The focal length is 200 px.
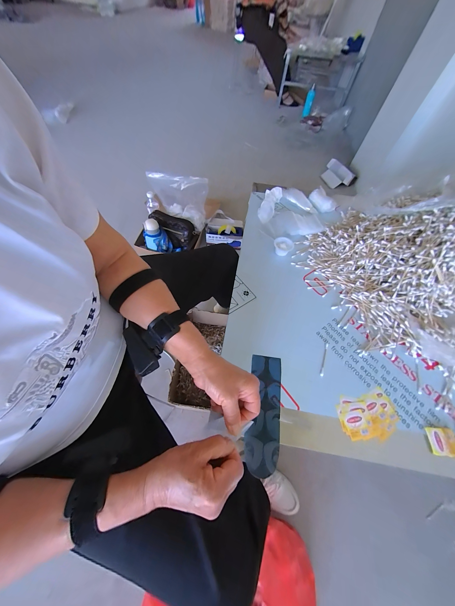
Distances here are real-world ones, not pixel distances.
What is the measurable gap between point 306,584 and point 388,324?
2.231ft

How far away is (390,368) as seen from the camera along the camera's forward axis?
1.370 feet

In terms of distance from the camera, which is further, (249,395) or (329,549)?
(329,549)

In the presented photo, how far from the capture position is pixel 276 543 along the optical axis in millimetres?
503

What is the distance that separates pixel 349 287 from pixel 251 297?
247 millimetres

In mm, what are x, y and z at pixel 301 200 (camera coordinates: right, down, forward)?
(241, -336, 659)

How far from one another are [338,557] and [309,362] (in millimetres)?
675

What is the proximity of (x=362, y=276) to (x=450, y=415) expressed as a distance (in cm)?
31.6

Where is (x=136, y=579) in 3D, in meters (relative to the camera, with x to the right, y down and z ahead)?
(-0.116, 0.354, 0.258)

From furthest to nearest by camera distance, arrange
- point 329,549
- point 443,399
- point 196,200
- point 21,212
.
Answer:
point 196,200 → point 329,549 → point 443,399 → point 21,212

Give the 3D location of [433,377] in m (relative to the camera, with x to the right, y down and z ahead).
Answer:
(0.420, 0.152, 0.411)

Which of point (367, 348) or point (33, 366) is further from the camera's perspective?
point (367, 348)

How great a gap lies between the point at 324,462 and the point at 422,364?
20.76 inches

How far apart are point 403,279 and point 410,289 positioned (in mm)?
28

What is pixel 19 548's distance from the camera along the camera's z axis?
0.575 ft

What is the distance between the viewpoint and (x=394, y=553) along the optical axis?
0.60 m

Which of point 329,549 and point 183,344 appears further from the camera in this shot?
point 329,549

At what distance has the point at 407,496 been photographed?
665mm

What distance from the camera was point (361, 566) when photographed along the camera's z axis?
593 millimetres

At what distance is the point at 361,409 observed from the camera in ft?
1.23

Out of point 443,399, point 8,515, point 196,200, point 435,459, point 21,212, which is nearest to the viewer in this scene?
point 21,212

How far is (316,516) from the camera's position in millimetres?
643

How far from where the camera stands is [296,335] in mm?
449
